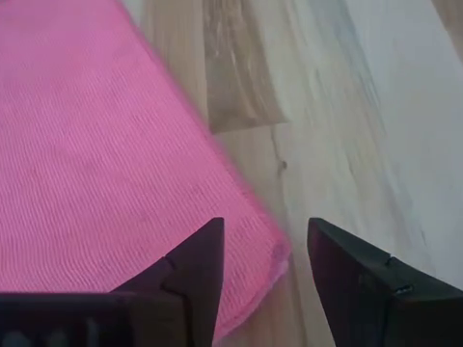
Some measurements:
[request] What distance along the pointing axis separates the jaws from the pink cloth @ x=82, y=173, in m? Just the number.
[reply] 0.065
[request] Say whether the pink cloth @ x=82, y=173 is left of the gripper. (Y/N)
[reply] Y
